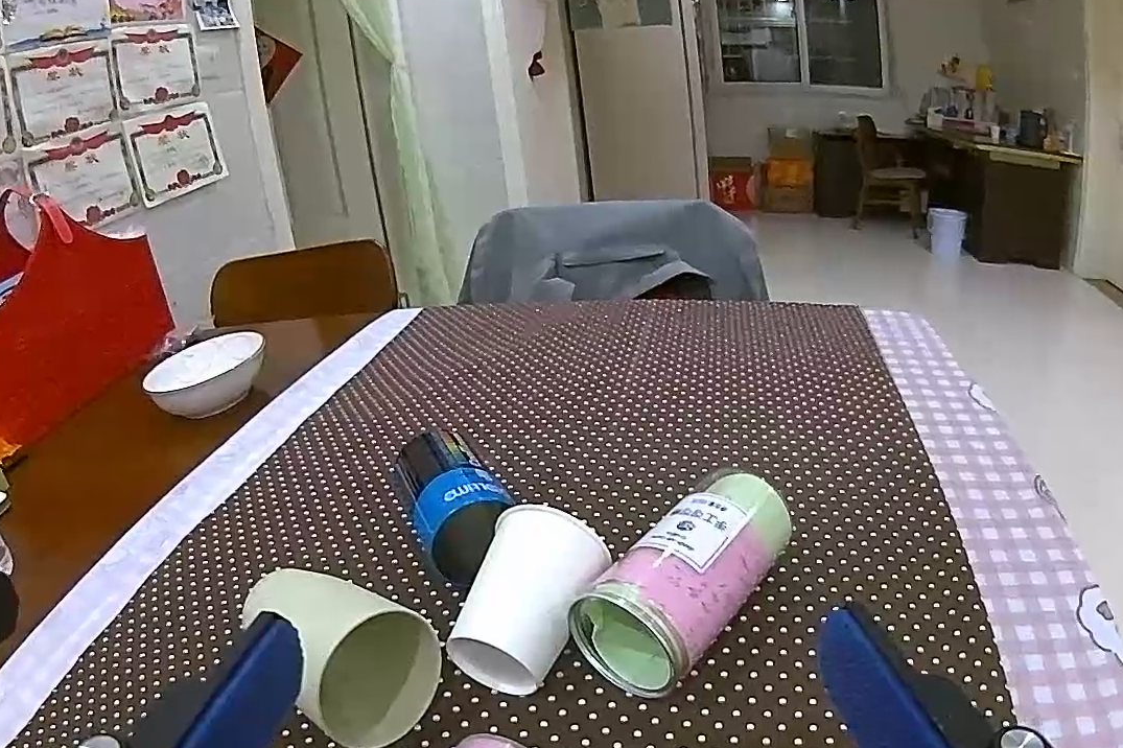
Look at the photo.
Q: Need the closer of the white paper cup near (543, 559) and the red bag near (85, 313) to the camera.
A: the white paper cup
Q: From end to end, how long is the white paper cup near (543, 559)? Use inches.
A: around 4.1 inches
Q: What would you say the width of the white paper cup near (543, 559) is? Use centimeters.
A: around 5.2 centimeters
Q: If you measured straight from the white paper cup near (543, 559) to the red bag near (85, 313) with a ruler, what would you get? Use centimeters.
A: around 91.1 centimeters
